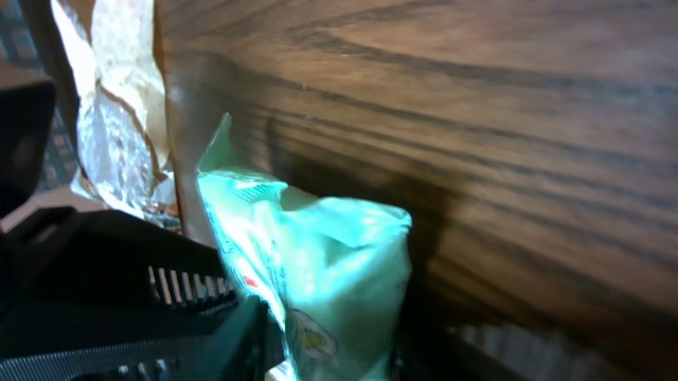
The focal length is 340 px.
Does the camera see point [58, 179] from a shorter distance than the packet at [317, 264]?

no

